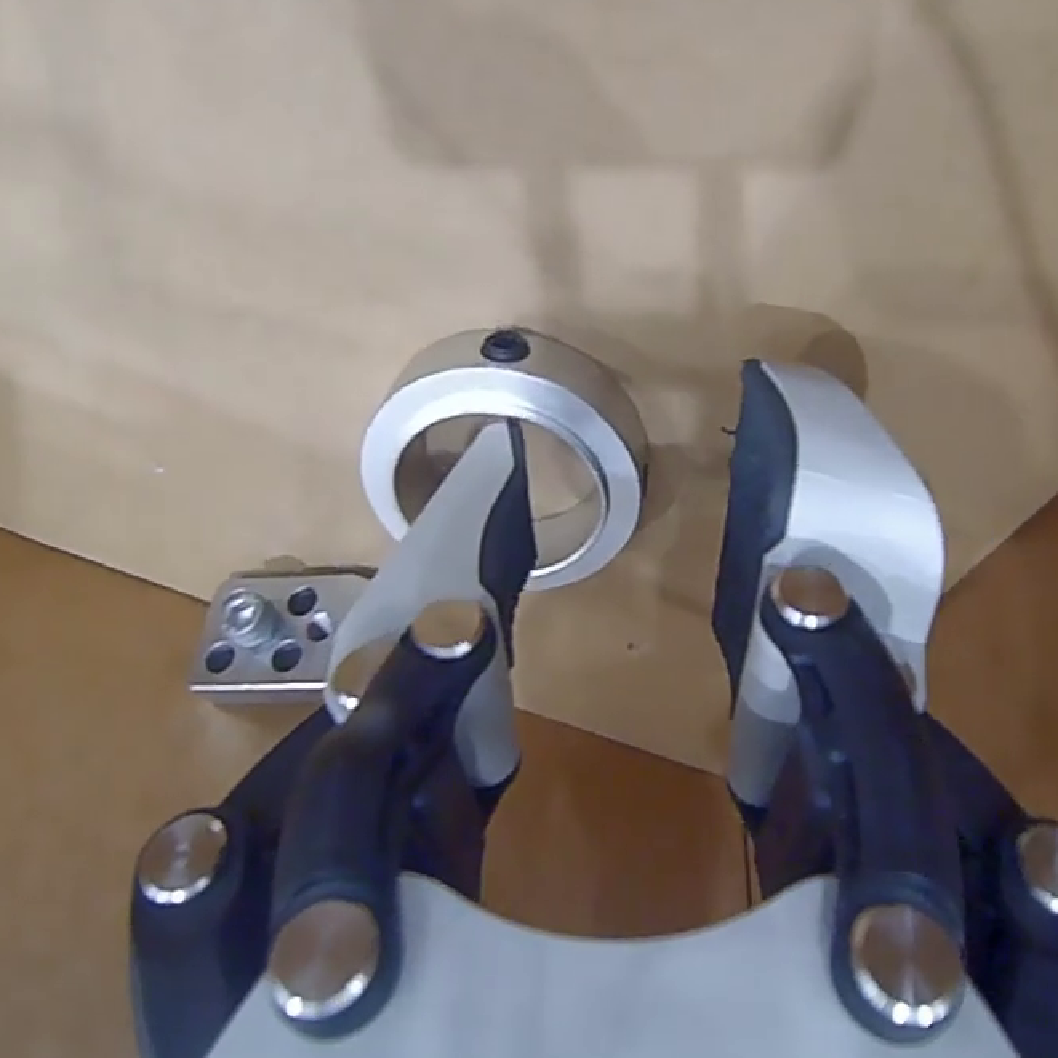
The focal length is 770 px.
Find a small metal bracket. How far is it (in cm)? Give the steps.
Location: (268, 631)
Endpoints: (278, 571), (283, 704)
Span in the image = √((283 − 278)² + (704 − 571)²) = 133 px
Physical span ≈ 2.8 cm
Depth = focal length × physical span / span in the image = 770 × 2.8 / 133 = 16.2 cm
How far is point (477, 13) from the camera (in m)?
0.103
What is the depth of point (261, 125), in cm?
11.3
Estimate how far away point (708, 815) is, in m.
0.193
